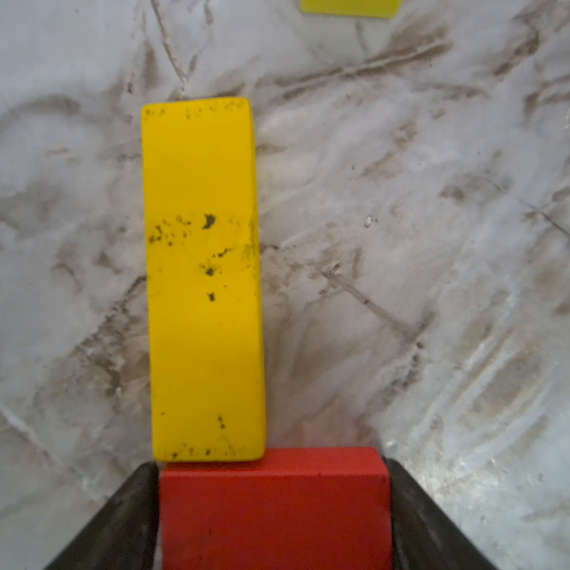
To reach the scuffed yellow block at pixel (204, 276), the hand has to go left.
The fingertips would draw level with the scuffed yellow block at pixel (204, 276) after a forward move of 15 mm.
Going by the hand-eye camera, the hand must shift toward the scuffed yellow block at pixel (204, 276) up.
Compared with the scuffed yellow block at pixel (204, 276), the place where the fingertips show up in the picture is lower.
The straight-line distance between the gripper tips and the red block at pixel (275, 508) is 17 mm.
